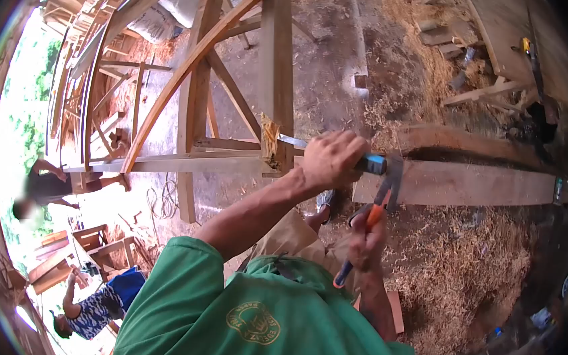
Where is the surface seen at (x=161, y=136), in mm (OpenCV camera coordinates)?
(-1189, -401, 1712)

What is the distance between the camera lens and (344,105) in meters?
1.23

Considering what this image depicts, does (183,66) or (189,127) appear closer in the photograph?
(183,66)

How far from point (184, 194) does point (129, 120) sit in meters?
2.20

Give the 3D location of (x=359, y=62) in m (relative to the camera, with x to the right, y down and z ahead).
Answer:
(0.506, -0.784, 1.167)

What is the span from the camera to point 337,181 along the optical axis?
308 millimetres

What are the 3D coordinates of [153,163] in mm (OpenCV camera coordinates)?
(-375, -41, 506)

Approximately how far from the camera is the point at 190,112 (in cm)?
63.9

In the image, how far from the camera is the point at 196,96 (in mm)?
645

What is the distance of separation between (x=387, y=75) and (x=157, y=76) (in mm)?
2048

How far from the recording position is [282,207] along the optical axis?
13.43 inches

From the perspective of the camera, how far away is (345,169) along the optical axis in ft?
0.95

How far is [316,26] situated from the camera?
1.23m

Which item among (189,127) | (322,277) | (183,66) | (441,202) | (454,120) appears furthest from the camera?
(454,120)

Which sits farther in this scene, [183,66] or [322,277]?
[322,277]

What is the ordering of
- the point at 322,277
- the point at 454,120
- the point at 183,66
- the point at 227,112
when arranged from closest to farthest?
1. the point at 183,66
2. the point at 322,277
3. the point at 454,120
4. the point at 227,112

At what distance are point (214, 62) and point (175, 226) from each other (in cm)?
162.0

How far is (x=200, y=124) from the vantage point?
2.245 ft

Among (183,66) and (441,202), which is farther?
(441,202)

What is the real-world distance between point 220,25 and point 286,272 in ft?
2.08

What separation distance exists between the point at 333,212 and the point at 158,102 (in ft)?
3.81

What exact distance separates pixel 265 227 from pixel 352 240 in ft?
0.51

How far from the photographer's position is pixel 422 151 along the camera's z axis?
103.4cm
